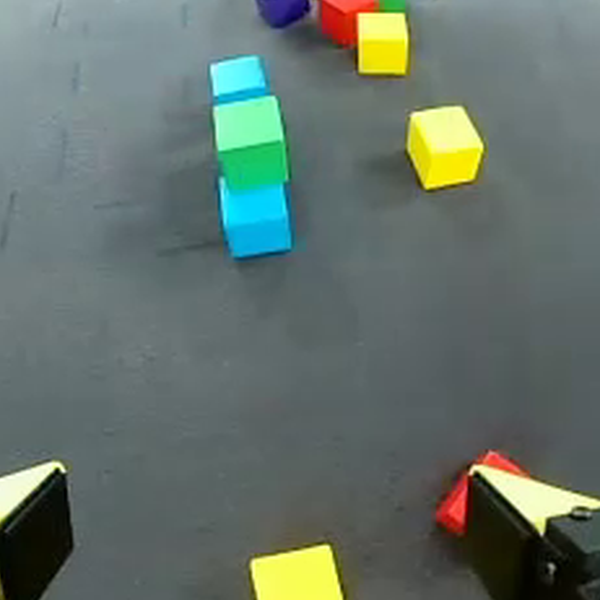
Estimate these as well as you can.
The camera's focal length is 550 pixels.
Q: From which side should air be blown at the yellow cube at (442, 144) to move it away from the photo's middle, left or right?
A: Left
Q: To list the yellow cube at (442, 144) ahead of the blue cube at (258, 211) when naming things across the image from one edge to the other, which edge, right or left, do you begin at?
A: Right
